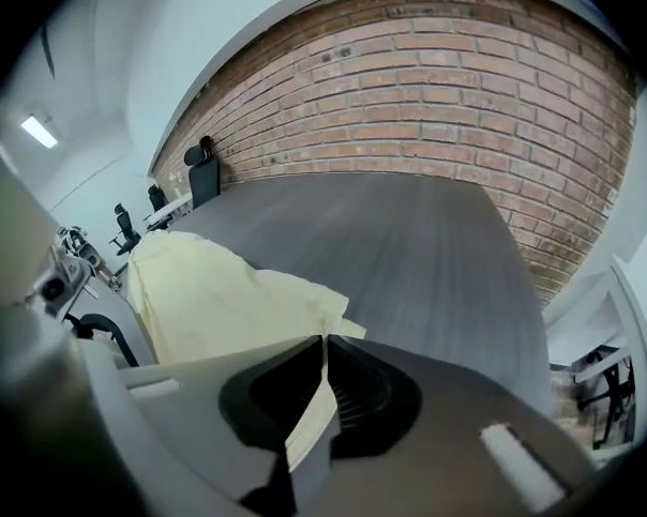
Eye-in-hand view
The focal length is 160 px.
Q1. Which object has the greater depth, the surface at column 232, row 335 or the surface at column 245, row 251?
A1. The surface at column 245, row 251.

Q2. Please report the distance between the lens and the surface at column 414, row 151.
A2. 432 millimeters.

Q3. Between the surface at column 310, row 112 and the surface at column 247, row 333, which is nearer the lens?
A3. The surface at column 247, row 333.

